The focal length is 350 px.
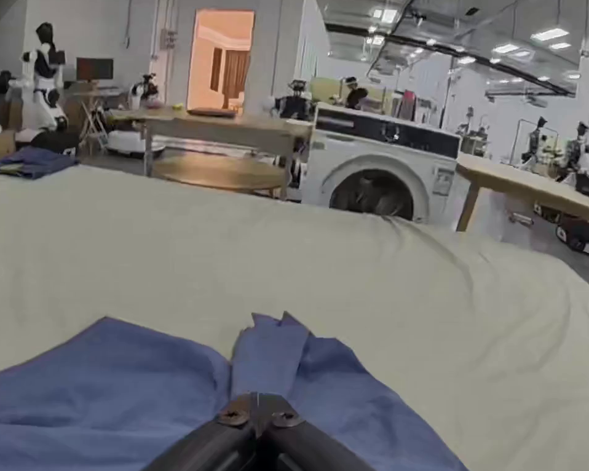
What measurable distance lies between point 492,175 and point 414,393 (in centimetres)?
114.5

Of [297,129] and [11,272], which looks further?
[297,129]

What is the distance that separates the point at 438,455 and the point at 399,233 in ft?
2.15

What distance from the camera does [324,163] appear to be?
1.34 m

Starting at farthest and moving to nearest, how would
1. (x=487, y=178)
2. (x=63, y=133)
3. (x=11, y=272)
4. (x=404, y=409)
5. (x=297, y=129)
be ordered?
(x=63, y=133)
(x=297, y=129)
(x=487, y=178)
(x=11, y=272)
(x=404, y=409)

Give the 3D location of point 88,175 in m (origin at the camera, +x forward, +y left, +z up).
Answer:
(0.954, 0.636, 0.192)

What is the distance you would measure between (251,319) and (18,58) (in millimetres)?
5212

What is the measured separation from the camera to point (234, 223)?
773 mm

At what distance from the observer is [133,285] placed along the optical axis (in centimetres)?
47.3

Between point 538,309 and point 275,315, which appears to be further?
point 538,309

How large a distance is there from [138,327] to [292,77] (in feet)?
20.15

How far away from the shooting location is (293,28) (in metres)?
5.42

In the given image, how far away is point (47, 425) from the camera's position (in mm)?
227

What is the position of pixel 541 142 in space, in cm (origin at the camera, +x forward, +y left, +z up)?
(508.1, -436.8, 162.7)

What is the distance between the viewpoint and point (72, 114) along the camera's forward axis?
371.5 centimetres

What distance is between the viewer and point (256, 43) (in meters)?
5.54

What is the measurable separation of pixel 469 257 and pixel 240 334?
62.8 centimetres

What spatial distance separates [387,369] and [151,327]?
29.7 cm

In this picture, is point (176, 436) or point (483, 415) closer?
point (176, 436)

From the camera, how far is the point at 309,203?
4.644ft

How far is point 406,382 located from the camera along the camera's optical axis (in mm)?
387

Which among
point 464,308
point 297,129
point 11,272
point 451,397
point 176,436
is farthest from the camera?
point 297,129

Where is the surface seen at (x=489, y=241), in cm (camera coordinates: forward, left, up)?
(95.0, -58.2, -1.5)
